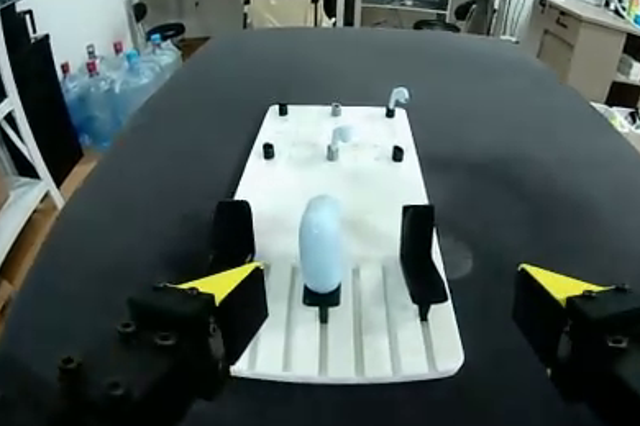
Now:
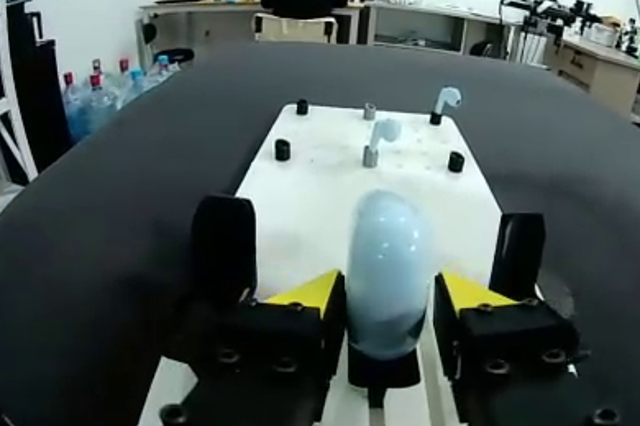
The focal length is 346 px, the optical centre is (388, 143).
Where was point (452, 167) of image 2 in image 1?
[395, 158]
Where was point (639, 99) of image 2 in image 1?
[624, 58]
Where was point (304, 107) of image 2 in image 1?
[284, 108]
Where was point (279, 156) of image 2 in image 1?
[266, 156]
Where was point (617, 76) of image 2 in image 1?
[602, 37]
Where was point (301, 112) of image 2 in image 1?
[282, 113]
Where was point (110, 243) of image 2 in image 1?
[153, 233]
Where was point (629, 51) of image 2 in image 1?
[617, 10]
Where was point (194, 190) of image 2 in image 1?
[203, 187]
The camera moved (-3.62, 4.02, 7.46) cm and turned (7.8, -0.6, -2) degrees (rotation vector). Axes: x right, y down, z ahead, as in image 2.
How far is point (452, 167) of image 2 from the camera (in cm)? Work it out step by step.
Match in image 1: (395, 158)
Lens distortion: small
Without the rotation = (395, 158) rotated by (-7.8, 0.6, 2) degrees = (397, 206)
Parallax in x = 397 - 452 = -55 px
Pixels from centre = 397 - 388 = 9 px
Depth = (focal length * move right - pixels from centre * move ahead) / parallax = (346 * (-3.62) - 9 * 7.46) / (-55) = (-1252.52 - 67.14) / (-55) = -1319.66 / (-55) = 24.0 cm
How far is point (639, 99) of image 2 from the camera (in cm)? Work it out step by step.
Match in image 1: (624, 58)
Lens distortion: too large to triangulate
Depth by eye: about 175.1 cm
